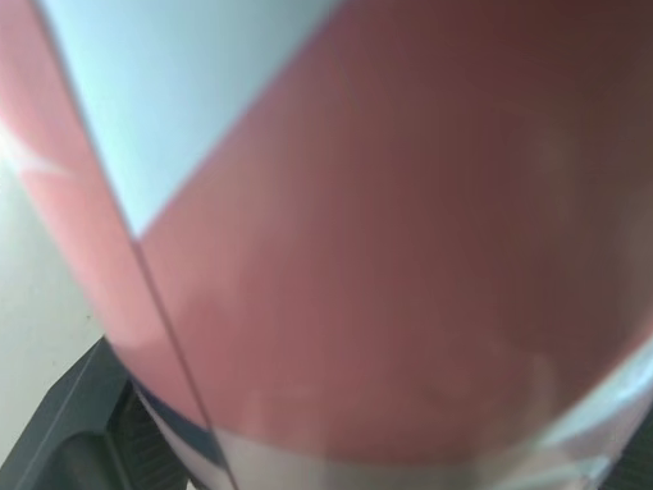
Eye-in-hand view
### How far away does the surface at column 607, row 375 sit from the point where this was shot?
around 57 mm

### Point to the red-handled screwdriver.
This photo doesn't show any red-handled screwdriver.

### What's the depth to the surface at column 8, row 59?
around 64 mm

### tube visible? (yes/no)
yes

